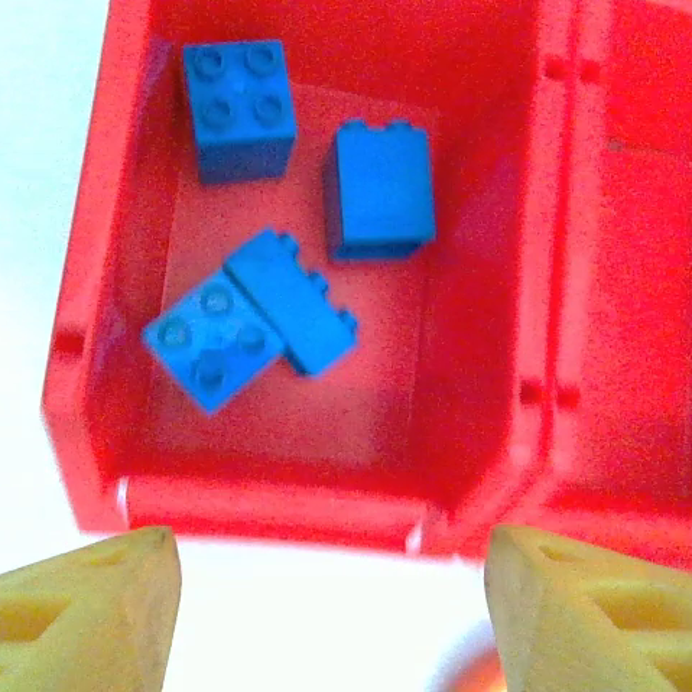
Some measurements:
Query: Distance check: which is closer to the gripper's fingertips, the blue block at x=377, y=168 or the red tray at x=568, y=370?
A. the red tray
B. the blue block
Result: A. the red tray
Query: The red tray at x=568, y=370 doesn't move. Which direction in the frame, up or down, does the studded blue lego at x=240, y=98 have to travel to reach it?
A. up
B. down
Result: B. down
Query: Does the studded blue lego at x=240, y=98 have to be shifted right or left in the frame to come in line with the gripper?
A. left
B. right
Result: B. right
